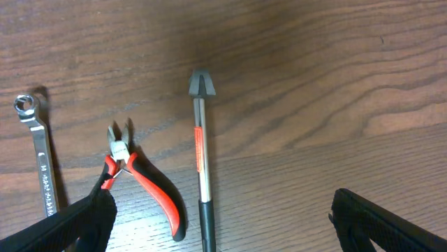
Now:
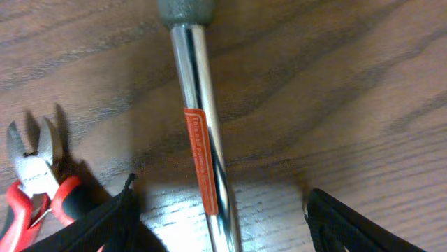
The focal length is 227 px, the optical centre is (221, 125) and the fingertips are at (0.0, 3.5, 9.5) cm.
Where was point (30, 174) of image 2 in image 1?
[116, 149]
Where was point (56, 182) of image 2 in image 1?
[129, 154]
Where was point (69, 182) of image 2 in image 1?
[134, 155]
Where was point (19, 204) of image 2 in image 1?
[110, 164]
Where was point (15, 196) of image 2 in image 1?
[109, 160]
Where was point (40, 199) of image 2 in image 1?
[120, 162]
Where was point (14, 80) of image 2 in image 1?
[112, 111]
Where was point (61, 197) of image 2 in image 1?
[130, 161]
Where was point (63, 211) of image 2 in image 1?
[132, 167]
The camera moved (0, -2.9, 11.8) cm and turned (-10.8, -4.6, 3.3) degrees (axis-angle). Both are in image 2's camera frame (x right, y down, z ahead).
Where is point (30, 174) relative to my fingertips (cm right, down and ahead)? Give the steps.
Match in image 1: (116, 149)
Lens distortion: small
Corrected for the turn = (116, 149) rotated by (10.8, 4.6, -3.3) degrees = (138, 111)
Shift in x = 138 - 30 = 108 px
Pixels from centre = 138 - 221 = -83 px
Depth = (focal length · move right - pixels from centre · move ahead) / shift = (227 · 0 - (-83) · 11.8) / 108 = (0 - (-979.4)) / 108 = 979.4 / 108 = 9.1 cm
Right of the camera = (x - centre x) · depth / focal length = (30 - 221) · 9.1 / 227 = -7.7 cm
Down from the camera = (y - centre y) · depth / focal length = (174 - 125) · 9.1 / 227 = 2.0 cm
From the fingertips = (right, down, depth) - fingertips = (-7.7, 2.0, 9.1) - (0.0, 3.5, 9.5) = (-7.7, -1.5, -0.4) cm
Between the fingers? no
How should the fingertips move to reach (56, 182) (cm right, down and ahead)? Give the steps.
Match in image 1: (129, 154)
Lens distortion: small
Corrected for the turn = (129, 154) rotated by (10.8, 4.6, -3.3) degrees = (151, 115)
Shift in x = 151 - 56 = 95 px
Pixels from centre = 151 - 221 = -70 px
Depth = (focal length · move right - pixels from centre · move ahead) / shift = (227 · 0 - (-70) · 11.8) / 95 = (0 - (-826)) / 95 = 826 / 95 = 8.7 cm
Right of the camera = (x - centre x) · depth / focal length = (56 - 221) · 8.7 / 227 = -6.3 cm
Down from the camera = (y - centre y) · depth / focal length = (182 - 125) · 8.7 / 227 = 2.2 cm
From the fingertips = (right, down, depth) - fingertips = (-6.3, 2.2, 8.7) - (0.0, 3.5, 9.5) = (-6.3, -1.3, -0.8) cm
Between the fingers? no
